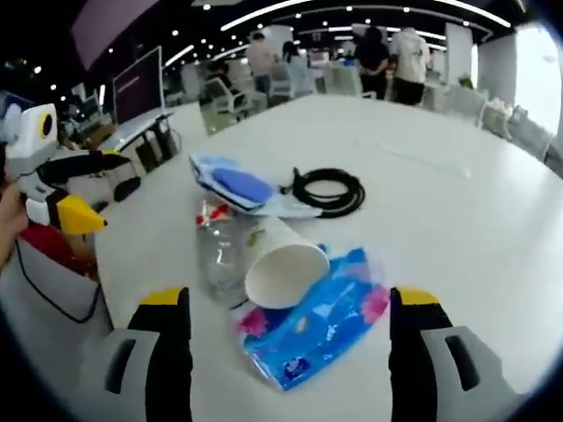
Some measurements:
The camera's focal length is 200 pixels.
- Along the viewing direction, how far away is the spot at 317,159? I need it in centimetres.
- about 38.5 cm
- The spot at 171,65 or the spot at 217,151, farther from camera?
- the spot at 171,65
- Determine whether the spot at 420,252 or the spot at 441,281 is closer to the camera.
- the spot at 441,281
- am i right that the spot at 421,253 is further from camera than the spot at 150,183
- nope
